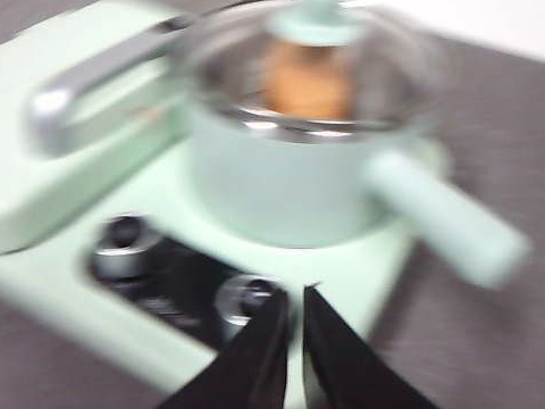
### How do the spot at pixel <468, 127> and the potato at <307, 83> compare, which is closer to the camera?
potato at <307, 83>

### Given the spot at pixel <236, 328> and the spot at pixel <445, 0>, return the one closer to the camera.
spot at pixel <236, 328>

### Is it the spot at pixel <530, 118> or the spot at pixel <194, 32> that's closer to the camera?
spot at pixel <194, 32>

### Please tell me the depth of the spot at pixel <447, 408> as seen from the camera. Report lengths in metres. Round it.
0.30

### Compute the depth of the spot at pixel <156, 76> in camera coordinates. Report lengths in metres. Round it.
0.37

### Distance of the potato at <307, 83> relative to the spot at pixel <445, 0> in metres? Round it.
0.44

